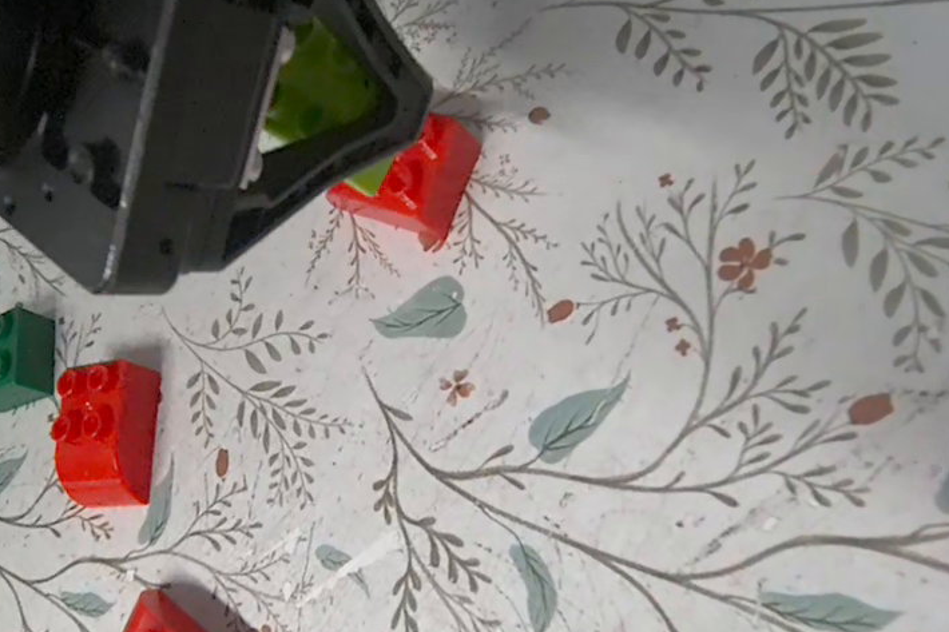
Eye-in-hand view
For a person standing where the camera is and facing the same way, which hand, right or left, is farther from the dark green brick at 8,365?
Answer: right
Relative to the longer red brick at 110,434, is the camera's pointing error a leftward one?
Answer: no
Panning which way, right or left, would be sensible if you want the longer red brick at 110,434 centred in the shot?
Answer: left
